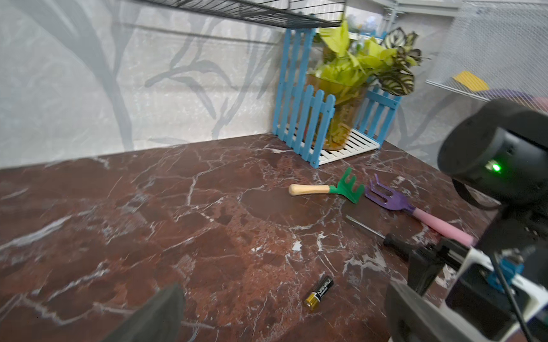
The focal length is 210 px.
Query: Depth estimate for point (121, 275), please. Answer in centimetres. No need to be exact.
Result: From where the picture was taken, point (121, 275) is about 28 cm away.
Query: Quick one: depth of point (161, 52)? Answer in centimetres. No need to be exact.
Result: In this image, the depth of point (161, 52) is roughly 47 cm.
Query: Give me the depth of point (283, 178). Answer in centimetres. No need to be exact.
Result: The depth of point (283, 178) is 49 cm.
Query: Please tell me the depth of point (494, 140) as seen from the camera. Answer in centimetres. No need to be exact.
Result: The depth of point (494, 140) is 15 cm.
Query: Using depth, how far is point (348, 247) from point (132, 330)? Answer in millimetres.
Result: The real-world distance between point (348, 247) and point (132, 330) is approximately 340 mm.
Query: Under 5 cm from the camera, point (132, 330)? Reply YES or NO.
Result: NO
